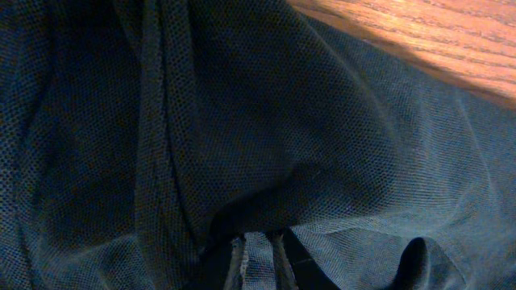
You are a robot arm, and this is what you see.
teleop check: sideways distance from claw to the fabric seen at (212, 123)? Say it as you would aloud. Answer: left: fifteen millimetres
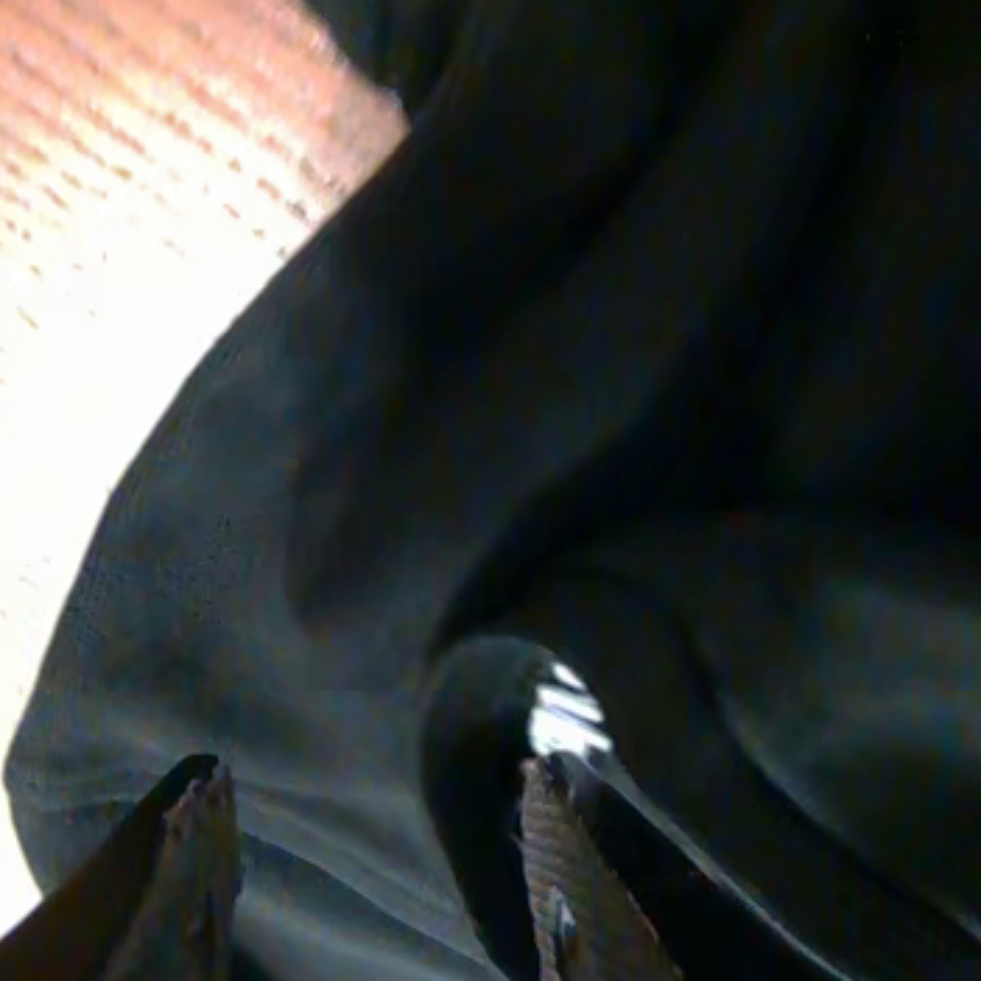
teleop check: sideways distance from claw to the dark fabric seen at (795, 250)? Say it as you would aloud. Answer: right: forty-two millimetres
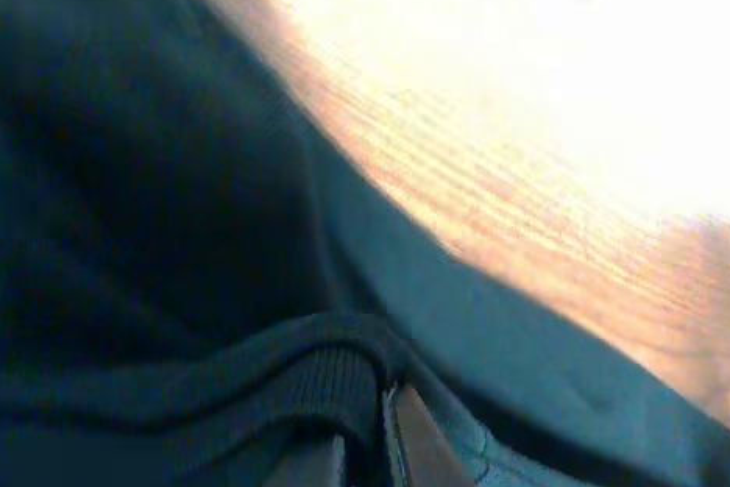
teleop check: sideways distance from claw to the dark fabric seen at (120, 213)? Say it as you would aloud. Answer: left: fifty-nine millimetres
